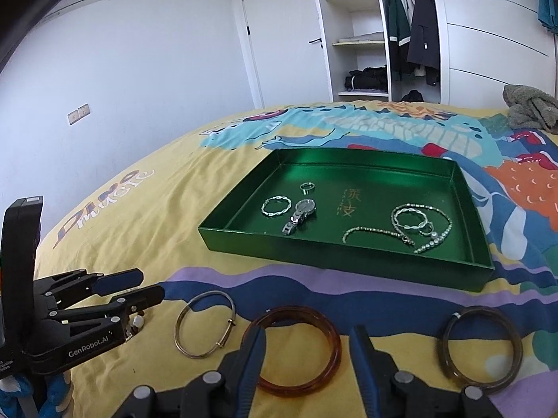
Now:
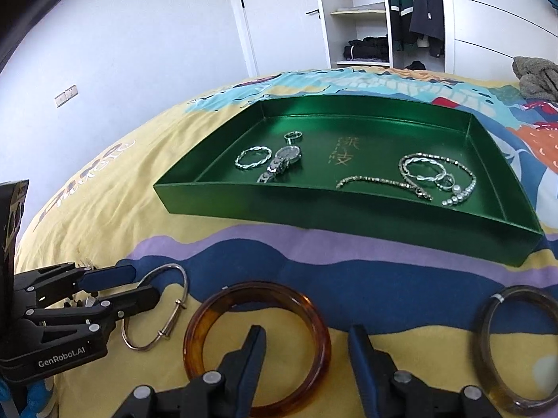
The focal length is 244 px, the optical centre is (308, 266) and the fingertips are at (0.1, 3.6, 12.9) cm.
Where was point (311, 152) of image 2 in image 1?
[322, 202]
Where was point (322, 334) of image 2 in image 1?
[336, 339]
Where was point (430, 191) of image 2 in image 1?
[414, 237]
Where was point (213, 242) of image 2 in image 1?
[253, 277]
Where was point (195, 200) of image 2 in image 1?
[234, 243]
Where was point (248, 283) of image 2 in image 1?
[284, 307]
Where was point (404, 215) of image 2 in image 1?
[393, 259]
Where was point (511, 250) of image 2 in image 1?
[472, 281]
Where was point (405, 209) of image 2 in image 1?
[393, 256]
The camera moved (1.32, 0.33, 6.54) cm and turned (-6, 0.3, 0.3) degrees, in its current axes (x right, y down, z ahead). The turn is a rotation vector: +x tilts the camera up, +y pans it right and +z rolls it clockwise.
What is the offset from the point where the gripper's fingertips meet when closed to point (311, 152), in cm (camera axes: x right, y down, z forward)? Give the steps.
Same point in image 1: (322, 202)
Lens distortion: too large to triangulate
Depth ≈ 22.2 cm
Right of the camera ≈ 0.3 cm
Down from the camera ≈ -11.2 cm
From the fingertips = (right, down, depth) - fingertips = (0.3, -11.2, 22.2) - (0.1, 3.6, 12.9) = (0.2, -14.8, 9.3) cm
Would closing now pinch that exact spot? no
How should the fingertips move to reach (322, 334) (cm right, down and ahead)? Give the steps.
Same point in image 1: (336, 339)
Lens distortion: too large to triangulate
Depth ≈ 11.0 cm
Right of the camera ≈ 0.7 cm
Down from the camera ≈ 3.2 cm
From the fingertips = (right, down, depth) - fingertips = (0.7, 3.2, 11.0) - (0.1, 3.6, 12.9) = (0.6, -0.4, -1.9) cm
Would closing now pinch that exact spot? yes
